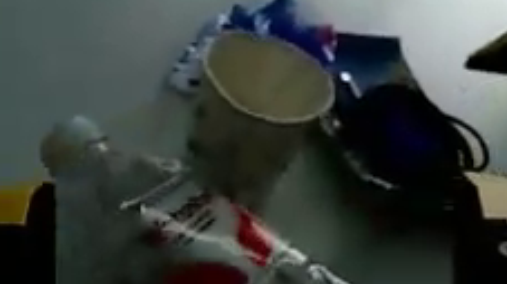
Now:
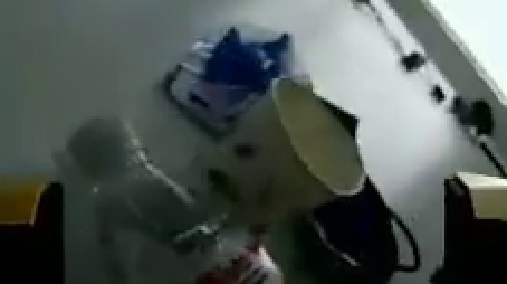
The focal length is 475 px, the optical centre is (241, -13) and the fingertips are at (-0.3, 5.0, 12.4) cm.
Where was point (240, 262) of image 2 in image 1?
[182, 214]
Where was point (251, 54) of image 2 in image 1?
[252, 22]
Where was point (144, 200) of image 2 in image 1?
[101, 181]
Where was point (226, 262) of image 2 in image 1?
[167, 217]
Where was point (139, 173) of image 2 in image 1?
[97, 160]
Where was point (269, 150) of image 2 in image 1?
[213, 106]
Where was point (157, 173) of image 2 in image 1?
[141, 156]
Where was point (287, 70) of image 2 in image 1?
[297, 21]
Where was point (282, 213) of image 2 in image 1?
[270, 158]
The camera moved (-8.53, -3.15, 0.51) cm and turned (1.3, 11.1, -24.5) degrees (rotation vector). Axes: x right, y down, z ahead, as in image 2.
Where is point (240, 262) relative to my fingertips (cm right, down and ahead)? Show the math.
Same point in image 1: (182, 214)
Lens distortion: large, but it has little effect on this depth
Corrected for the turn = (182, 214) rotated by (-1.3, -11.1, 24.5) degrees = (-14, 173)
Disparity in x = -14 − 240 = -254 px
Pixels from centre = -14 − 241 = -255 px
Depth = (focal length × move right − pixels from centre × move ahead) / disparity = (475 × (-8.53) − (-255) × 0.51) / (-254) = (-4051.75 − (-130.05)) / (-254) = -3921.7 / (-254) = 15.4 cm
Right of the camera ≈ 0.0 cm
Down from the camera ≈ 10.1 cm
From the fingertips = (right, down, depth) − fingertips = (0.0, 10.1, 15.4) − (-0.3, 5.0, 12.4) = (0.3, 5.1, 3.0) cm
Would closing now pinch that exact spot? no
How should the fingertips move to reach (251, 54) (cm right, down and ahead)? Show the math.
Same point in image 1: (252, 22)
Lens distortion: small
Corrected for the turn = (252, 22) rotated by (-1.3, -11.1, 24.5) degrees = (144, 15)
Disparity in x = 144 − 251 = -107 px
Pixels from centre = 144 − 241 = -97 px
Depth = (focal length × move right − pixels from centre × move ahead) / disparity = (475 × (-8.53) − (-97) × 0.51) / (-107) = (-4051.75 − (-49.47)) / (-107) = -4002.28 / (-107) = 37.4 cm
Right of the camera = (x − centre x) × depth / focal length = (251 − 241) × 37.4 / 475 = 0.8 cm
Down from the camera = (y − centre y) × depth / focal length = (54 − (-13)) × 37.4 / 475 = 5.3 cm
From the fingertips = (right, down, depth) − fingertips = (0.8, 5.3, 37.4) − (-0.3, 5.0, 12.4) = (1.1, 0.3, 25.0) cm
Would closing now pinch that exact spot? no
